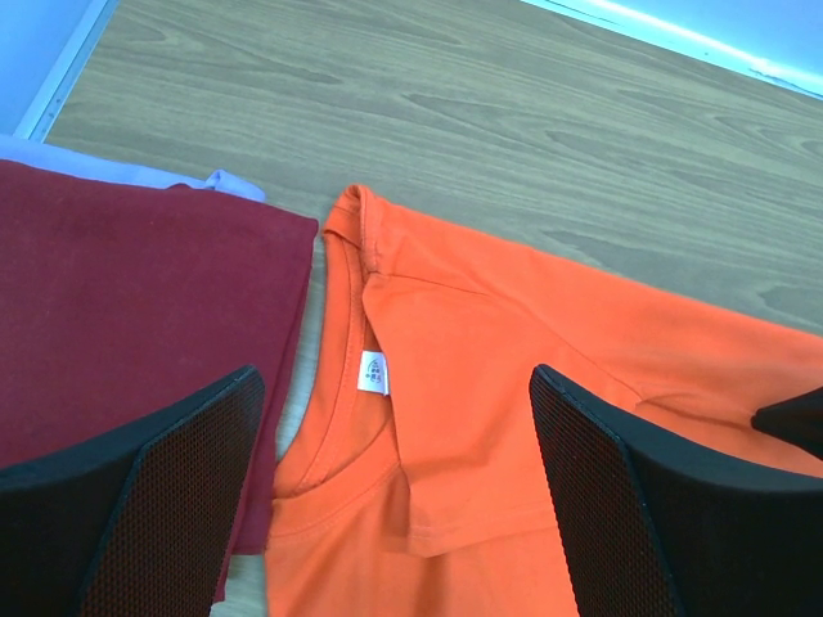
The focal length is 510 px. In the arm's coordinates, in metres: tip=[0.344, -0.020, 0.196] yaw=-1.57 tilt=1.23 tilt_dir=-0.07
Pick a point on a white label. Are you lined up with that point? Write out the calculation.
White label: at (373, 379)
Where the gripper would land, going straight down: (352, 441)
Gap right in the picture ≈ 0.012 m
Gap up in the picture ≈ 0.038 m
Picture right, in the arm's axes = (cos(yaw), sin(yaw)) = (cos(-1.57), sin(-1.57)) = (0.001, -1.000)
Picture up, in the arm's axes = (-sin(yaw), cos(yaw)) = (1.000, 0.001)
Move = gap right × picture right + gap up × picture up = 0.012 × (0.001, -1.000) + 0.038 × (1.000, 0.001) = (0.038, -0.012) m
Target = tip + move = (0.344, -0.020) + (0.038, -0.012) = (0.382, -0.032) m
Length of the move = √(0.038² + (-0.012)²) = 0.040 m
Lined up (within 0.02 m)? 0.040 ≥ 0.02, so no
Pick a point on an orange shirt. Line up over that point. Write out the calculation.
Orange shirt: at (413, 504)
Where the gripper would land, going straight down: (352, 441)
Gap right in the picture ≈ 0.035 m
Gap up in the picture ≈ -0.037 m
Picture right, in the arm's axes = (cos(yaw), sin(yaw)) = (cos(-1.57), sin(-1.57)) = (0.001, -1.000)
Picture up, in the arm's axes = (-sin(yaw), cos(yaw)) = (1.000, 0.001)
Move = gap right × picture right + gap up × picture up = 0.035 × (0.001, -1.000) + (-0.037) × (1.000, 0.001) = (-0.037, -0.035) m
Target = tip + move = (0.344, -0.020) + (-0.037, -0.035) = (0.307, -0.055) m
Length of the move = √((-0.037)² + (-0.035)²) = 0.051 m
Lined up before moving (within 0.02 m)? 0.051 ≥ 0.02, so no
